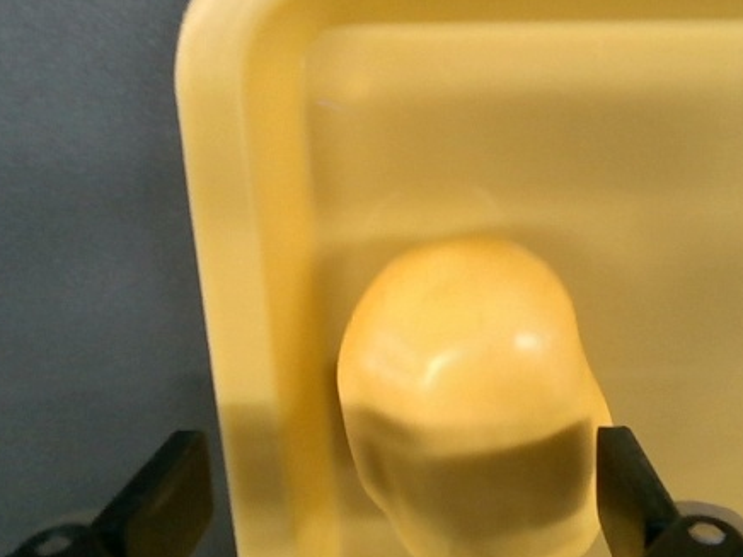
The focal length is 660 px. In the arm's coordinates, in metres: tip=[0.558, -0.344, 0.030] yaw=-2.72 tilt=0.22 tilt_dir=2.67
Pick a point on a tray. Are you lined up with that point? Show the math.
Tray: at (719, 111)
Going straight down, the gripper lands at: (405, 471)
Error right in the picture ≈ 0.094 m
Error up in the picture ≈ 0.083 m
Picture right, in the arm's axes = (cos(yaw), sin(yaw)) = (cos(-2.72), sin(-2.72)) = (-0.912, -0.409)
Picture up, in the arm's axes = (-sin(yaw), cos(yaw)) = (0.409, -0.912)
Move = error right * picture right + error up * picture up = 0.094 * (-0.912, -0.409) + 0.083 * (0.409, -0.912) = (-0.052, -0.114) m
Target = tip + move = (0.558, -0.344) + (-0.052, -0.114) = (0.506, -0.458) m
Length of the move = sqrt((-0.052)^2 + (-0.114)^2) = 0.125 m
Lined up (within 0.02 m)? 0.125 >= 0.02, so no
